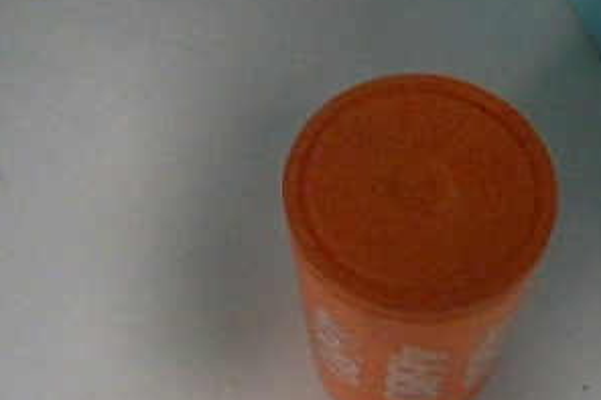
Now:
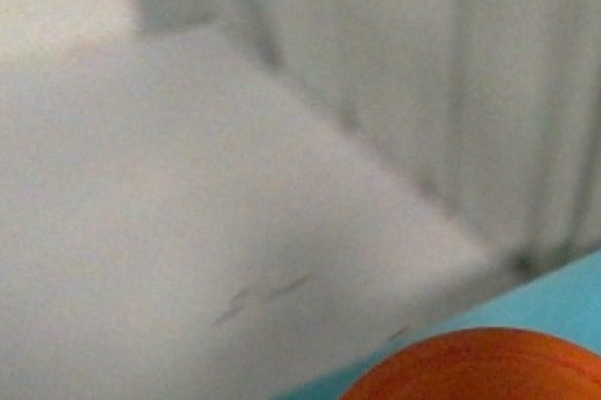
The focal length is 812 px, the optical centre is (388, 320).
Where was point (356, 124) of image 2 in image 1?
out of view
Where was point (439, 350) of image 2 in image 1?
moved
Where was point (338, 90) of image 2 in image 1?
out of view
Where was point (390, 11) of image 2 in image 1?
out of view
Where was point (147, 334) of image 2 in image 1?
out of view
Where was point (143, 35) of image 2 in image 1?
out of view
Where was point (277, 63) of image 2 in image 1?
out of view
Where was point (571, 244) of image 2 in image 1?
out of view
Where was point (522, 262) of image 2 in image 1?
out of view
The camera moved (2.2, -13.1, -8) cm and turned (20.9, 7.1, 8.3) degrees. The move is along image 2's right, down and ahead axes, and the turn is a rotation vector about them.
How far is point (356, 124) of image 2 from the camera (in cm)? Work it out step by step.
Same point in image 1: out of view, so can't triangulate
Depth ≈ 63.8 cm
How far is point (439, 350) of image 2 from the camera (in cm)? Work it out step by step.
Same point in image 1: it moved, so can't triangulate
Depth ≈ 9.0 cm
